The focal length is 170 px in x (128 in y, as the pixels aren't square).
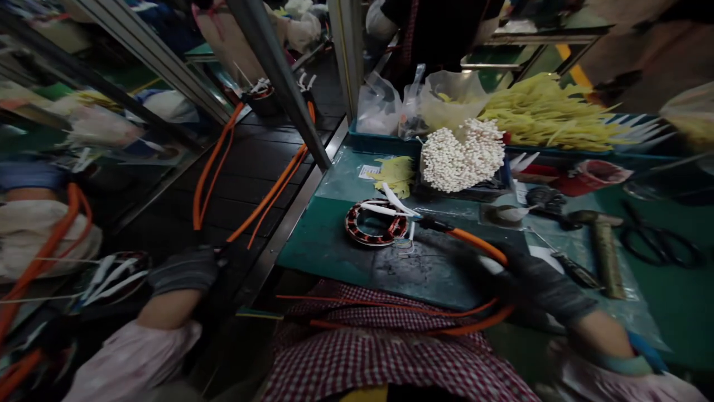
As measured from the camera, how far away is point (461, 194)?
0.417 meters

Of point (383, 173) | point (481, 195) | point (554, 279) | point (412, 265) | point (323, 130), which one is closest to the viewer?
point (554, 279)

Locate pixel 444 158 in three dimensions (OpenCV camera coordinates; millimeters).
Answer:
(168, -108, 327)

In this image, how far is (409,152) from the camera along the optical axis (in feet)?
1.654

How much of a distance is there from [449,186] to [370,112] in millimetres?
365

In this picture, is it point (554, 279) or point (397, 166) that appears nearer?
point (554, 279)

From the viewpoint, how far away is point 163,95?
0.580m

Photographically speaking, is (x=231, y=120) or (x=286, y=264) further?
(x=231, y=120)

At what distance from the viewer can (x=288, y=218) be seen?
443 mm

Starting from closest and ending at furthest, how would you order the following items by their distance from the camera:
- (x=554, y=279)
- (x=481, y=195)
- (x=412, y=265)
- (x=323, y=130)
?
(x=554, y=279)
(x=412, y=265)
(x=481, y=195)
(x=323, y=130)

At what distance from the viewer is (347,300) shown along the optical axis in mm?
384

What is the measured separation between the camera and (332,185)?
47.6 centimetres

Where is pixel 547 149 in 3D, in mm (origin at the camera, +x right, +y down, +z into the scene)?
(418, -149, 377)

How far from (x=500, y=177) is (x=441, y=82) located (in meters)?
0.332

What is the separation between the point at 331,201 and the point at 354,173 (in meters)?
0.131

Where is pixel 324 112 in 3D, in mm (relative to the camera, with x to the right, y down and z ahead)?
(-115, -463, 679)

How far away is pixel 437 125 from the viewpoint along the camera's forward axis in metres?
0.398

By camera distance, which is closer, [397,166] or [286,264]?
[286,264]

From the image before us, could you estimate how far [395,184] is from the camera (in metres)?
0.454

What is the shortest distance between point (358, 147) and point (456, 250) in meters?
0.430

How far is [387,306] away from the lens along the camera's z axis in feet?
1.286

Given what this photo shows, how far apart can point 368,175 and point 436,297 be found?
1.272ft

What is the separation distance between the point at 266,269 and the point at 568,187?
734mm
